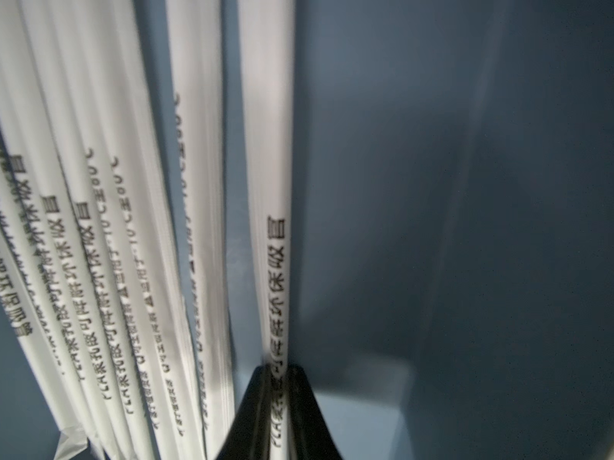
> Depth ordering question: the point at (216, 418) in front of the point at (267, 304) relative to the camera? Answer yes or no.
no
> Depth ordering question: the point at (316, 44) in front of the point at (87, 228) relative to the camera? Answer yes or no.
yes
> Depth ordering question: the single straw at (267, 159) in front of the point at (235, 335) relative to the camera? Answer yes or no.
yes
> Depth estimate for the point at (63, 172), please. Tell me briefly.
It's roughly 7.4cm from the lens.
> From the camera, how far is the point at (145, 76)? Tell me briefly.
Estimated at 6.3cm.
